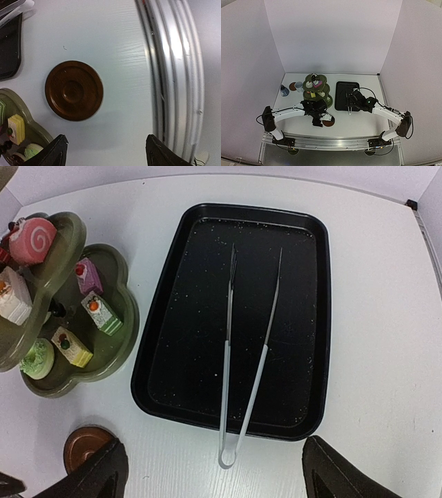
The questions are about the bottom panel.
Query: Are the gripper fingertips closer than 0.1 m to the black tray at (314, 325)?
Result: no
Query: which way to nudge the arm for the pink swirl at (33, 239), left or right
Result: The pink swirl at (33, 239)? left.
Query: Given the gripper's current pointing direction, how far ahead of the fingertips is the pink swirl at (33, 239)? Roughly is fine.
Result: 17 cm more.
